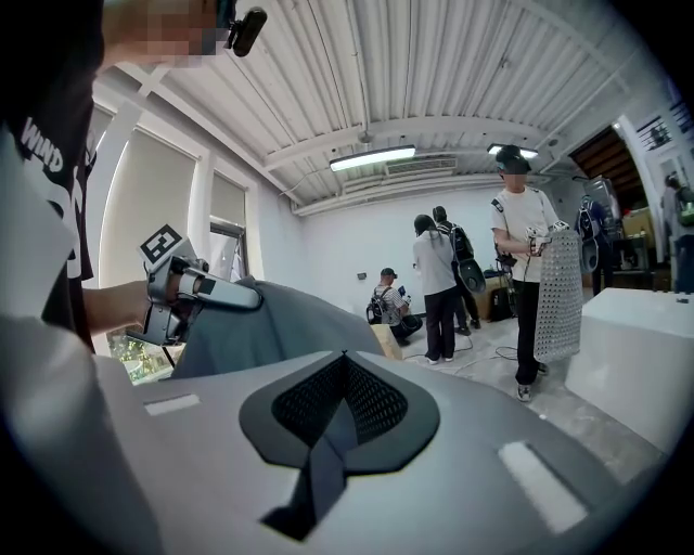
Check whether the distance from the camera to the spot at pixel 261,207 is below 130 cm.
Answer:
no
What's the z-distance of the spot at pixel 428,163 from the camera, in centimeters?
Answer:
220.7
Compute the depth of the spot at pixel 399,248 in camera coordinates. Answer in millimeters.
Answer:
2992
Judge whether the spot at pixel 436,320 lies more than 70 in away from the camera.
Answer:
no
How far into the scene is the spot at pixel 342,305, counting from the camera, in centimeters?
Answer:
302.3
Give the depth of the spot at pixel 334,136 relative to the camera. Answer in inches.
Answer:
64.8
